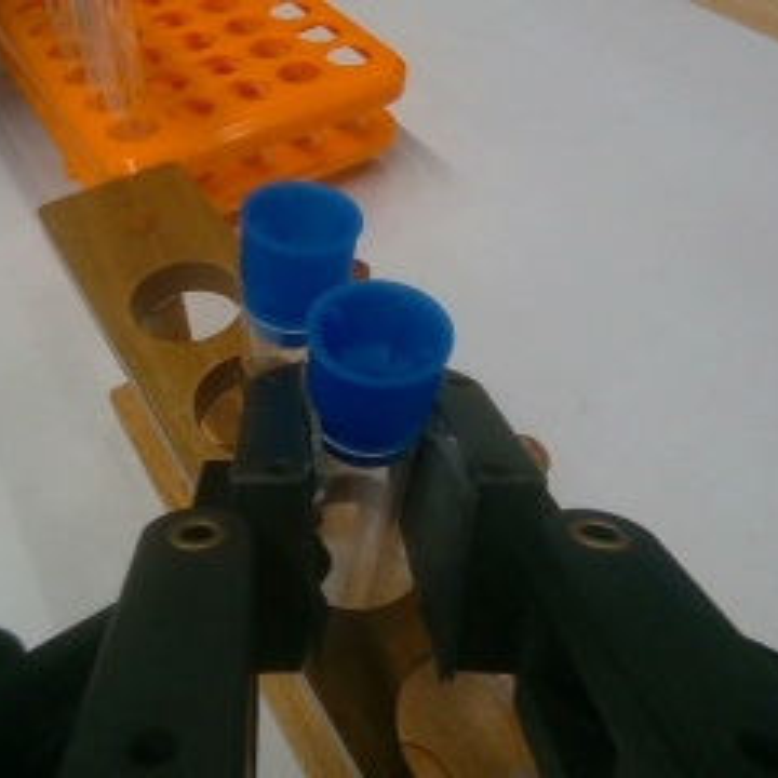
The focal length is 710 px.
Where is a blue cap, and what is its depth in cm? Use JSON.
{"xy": [299, 218], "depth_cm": 8.2}
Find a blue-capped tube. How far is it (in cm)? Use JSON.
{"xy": [371, 312], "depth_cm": 7.2}
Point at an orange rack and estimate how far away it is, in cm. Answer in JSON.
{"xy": [270, 79], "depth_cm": 25.8}
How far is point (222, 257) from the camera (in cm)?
14.6
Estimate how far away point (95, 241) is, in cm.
15.1
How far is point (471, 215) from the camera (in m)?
0.282
